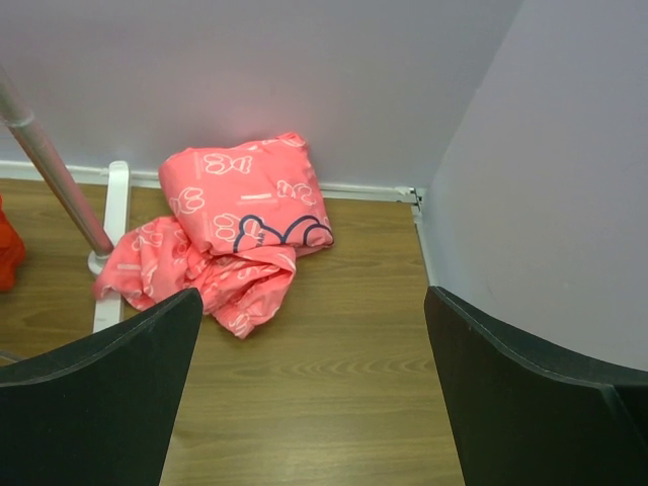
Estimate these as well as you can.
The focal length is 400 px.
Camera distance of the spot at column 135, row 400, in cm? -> 9.9
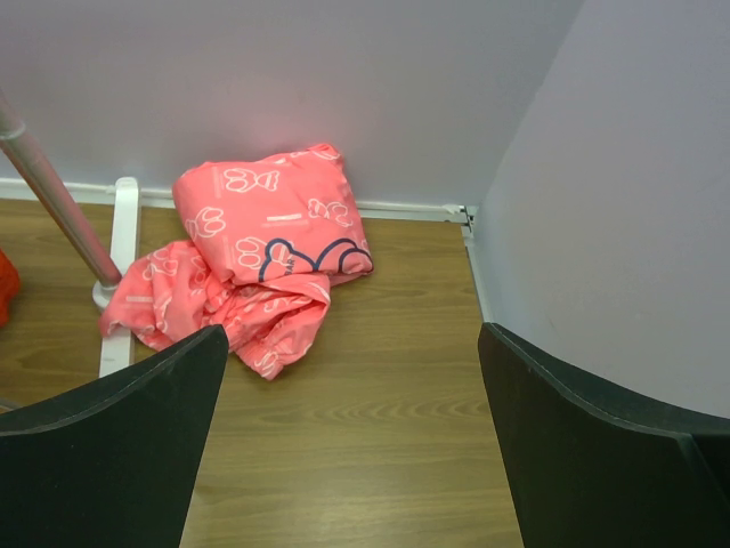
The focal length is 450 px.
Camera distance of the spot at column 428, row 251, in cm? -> 67.1
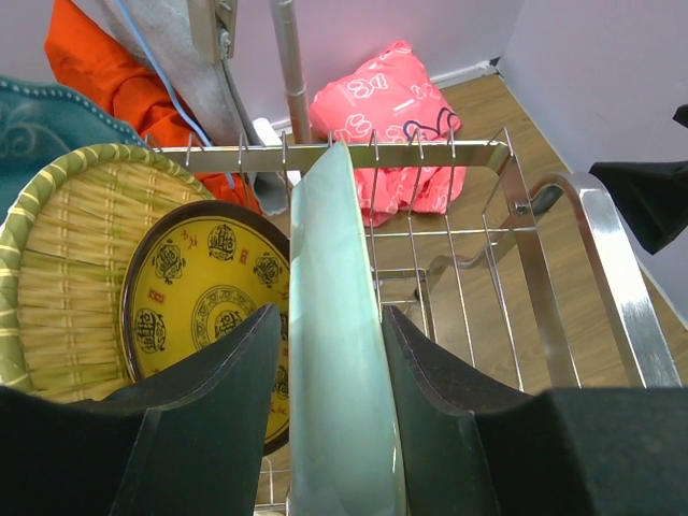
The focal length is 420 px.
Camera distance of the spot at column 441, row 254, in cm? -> 68.3
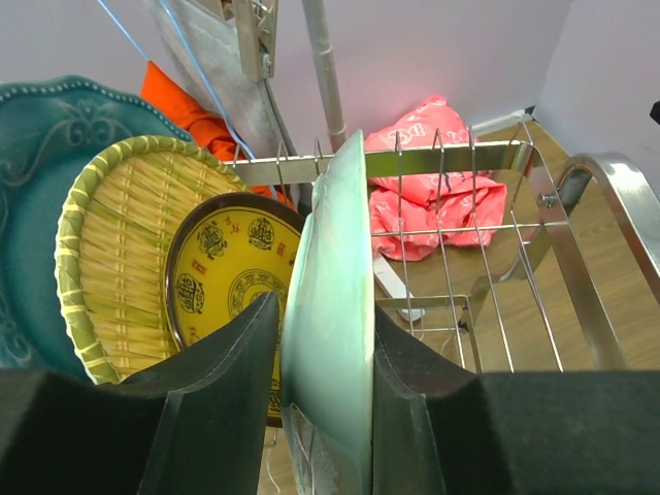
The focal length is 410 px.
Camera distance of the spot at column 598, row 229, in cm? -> 69.1
